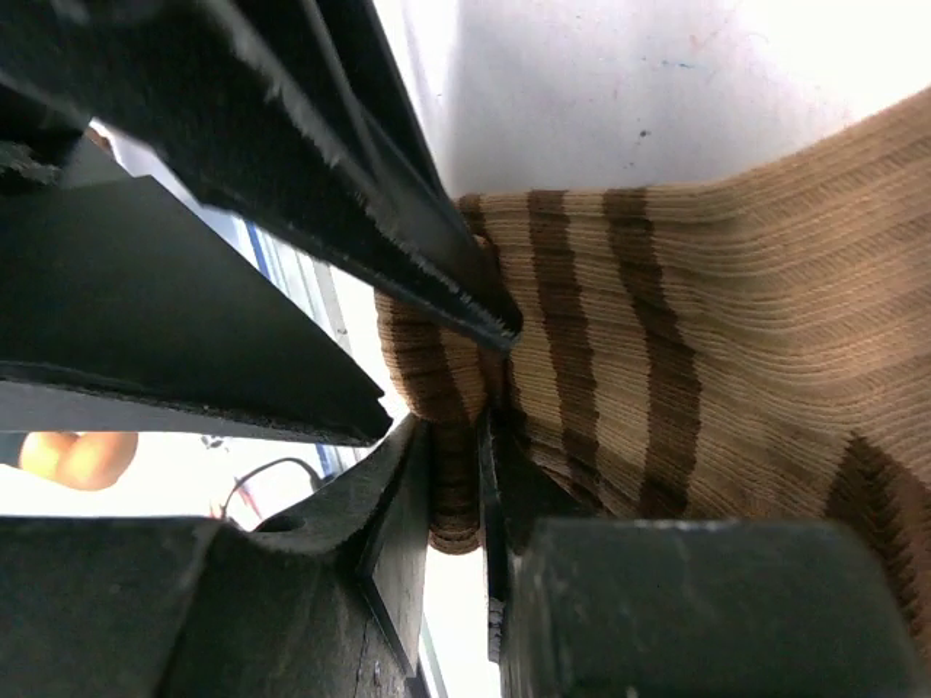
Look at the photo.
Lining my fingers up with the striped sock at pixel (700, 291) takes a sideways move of 3.7 cm to the right.
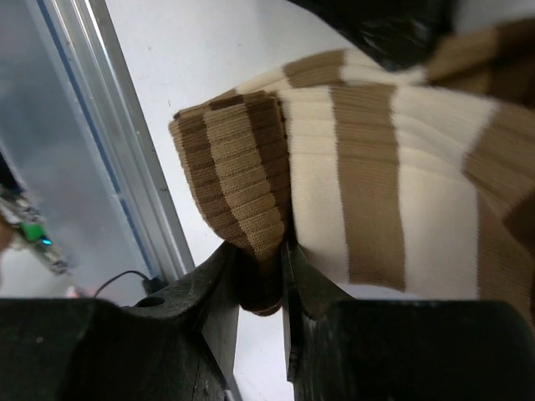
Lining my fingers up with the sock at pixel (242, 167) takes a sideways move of 0.6 cm to the left.
